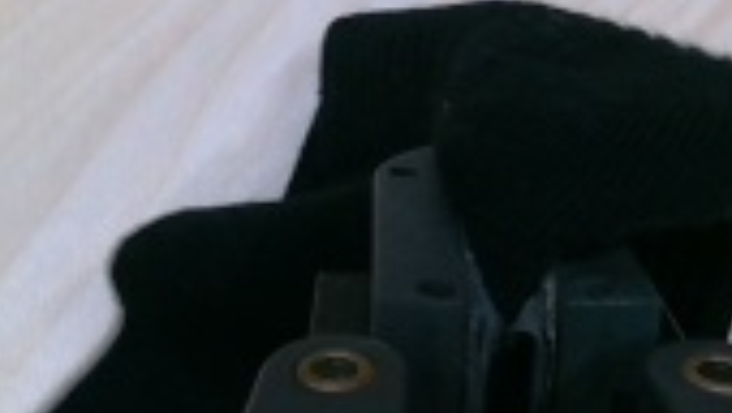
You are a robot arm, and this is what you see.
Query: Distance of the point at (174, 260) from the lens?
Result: Around 154 millimetres.
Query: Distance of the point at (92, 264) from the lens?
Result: Around 167 millimetres.
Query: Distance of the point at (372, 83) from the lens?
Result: Around 160 millimetres.
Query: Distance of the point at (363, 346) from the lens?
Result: Around 78 millimetres.
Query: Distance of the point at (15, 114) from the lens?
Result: Around 177 millimetres.
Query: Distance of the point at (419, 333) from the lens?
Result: Around 82 millimetres.
